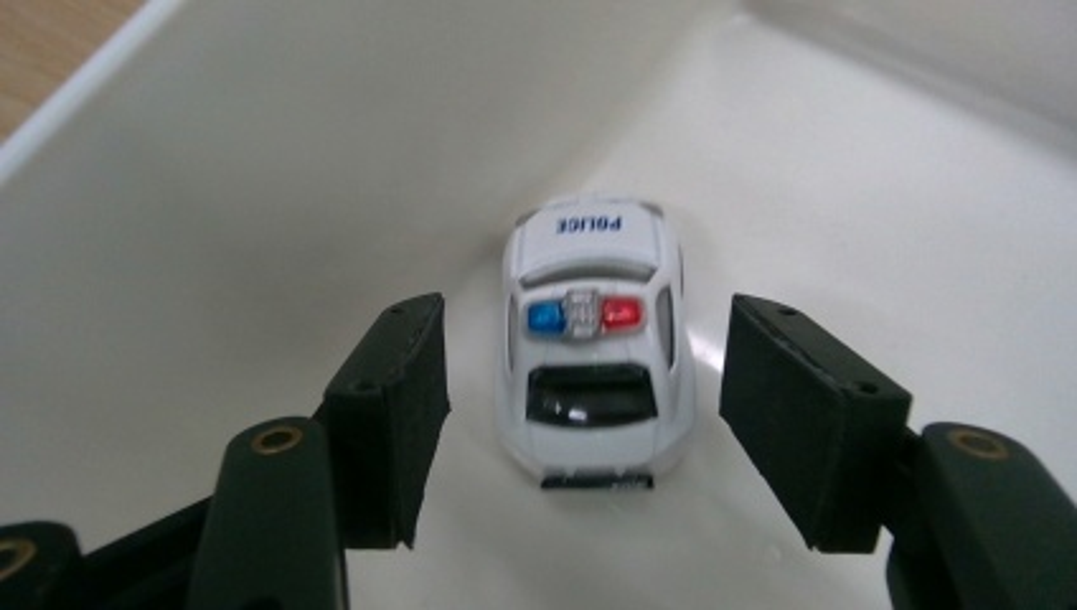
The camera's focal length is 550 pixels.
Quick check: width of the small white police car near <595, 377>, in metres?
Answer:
0.041 m
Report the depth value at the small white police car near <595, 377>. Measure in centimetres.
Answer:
11.6 cm
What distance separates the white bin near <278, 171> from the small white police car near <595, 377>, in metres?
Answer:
0.071 m
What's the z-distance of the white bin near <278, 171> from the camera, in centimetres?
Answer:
8.2 cm
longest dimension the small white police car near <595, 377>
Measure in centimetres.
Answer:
6.6 cm
